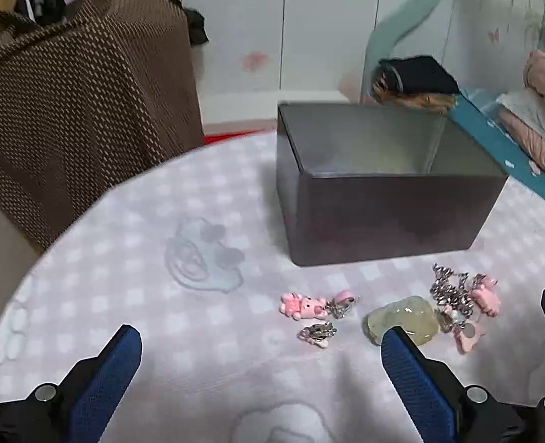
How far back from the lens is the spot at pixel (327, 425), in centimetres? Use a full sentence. The camera is separated from the spot at pixel (327, 425) by 12.0 centimetres.
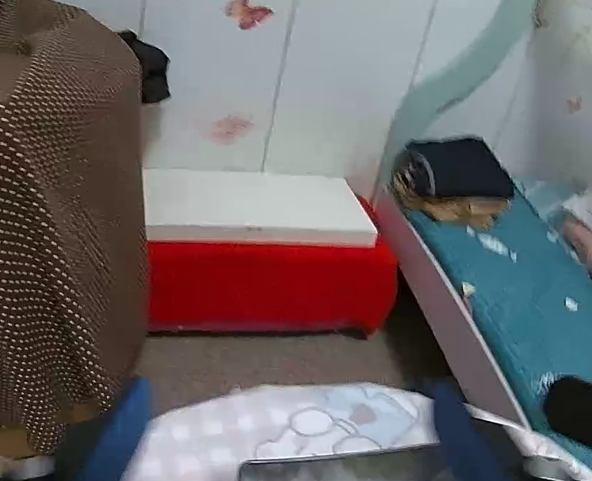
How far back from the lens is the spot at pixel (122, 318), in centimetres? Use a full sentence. The camera is separated from the spot at pixel (122, 318) by 79.6 centimetres.
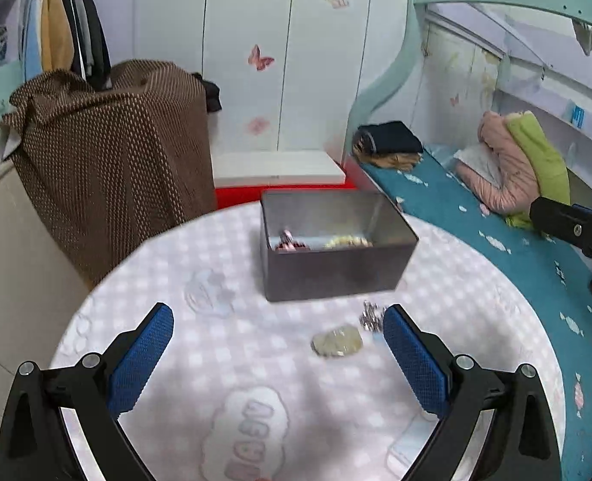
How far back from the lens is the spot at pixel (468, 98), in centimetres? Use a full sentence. The camera is separated from the spot at pixel (468, 98) by 127.8 centimetres.
